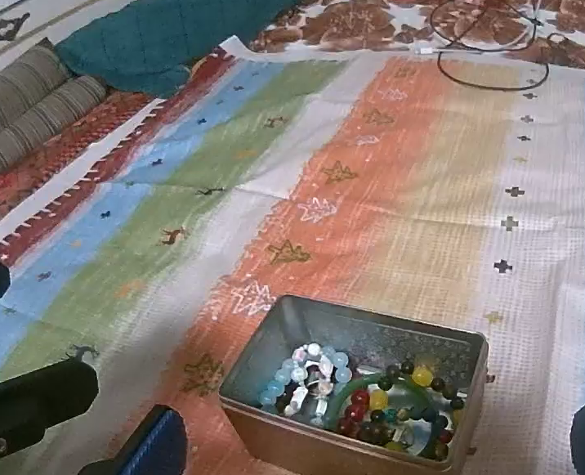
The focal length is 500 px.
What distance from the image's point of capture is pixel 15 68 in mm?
869

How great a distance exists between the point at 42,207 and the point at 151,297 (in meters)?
0.304

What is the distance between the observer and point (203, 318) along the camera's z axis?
1.346 feet

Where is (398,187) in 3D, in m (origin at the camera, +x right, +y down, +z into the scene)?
(0.109, -0.052, 0.513)

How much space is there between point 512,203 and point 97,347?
41.0 cm

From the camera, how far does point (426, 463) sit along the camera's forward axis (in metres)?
0.221

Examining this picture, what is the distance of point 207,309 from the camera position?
41.8 cm

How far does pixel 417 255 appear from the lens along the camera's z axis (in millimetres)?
431

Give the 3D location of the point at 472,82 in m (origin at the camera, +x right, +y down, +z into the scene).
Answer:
(0.252, -0.229, 0.672)

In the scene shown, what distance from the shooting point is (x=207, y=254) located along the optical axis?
481mm

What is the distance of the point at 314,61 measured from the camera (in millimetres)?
840

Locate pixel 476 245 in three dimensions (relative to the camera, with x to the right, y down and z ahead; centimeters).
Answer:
(16.2, 0.6, 42.5)

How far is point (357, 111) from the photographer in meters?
0.656

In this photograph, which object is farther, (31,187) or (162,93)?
(162,93)

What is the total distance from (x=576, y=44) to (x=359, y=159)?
512 millimetres

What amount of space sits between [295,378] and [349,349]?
0.142 ft

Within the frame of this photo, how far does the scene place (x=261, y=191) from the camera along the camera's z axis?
55.0 centimetres

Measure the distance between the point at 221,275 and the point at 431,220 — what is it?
202 millimetres

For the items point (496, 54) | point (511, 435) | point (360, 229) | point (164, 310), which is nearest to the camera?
point (511, 435)

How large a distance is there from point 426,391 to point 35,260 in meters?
0.462

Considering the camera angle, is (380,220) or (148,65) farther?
(148,65)

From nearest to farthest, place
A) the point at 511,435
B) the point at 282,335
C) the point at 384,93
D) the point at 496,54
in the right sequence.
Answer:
1. the point at 511,435
2. the point at 282,335
3. the point at 384,93
4. the point at 496,54

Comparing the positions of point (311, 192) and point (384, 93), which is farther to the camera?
point (384, 93)
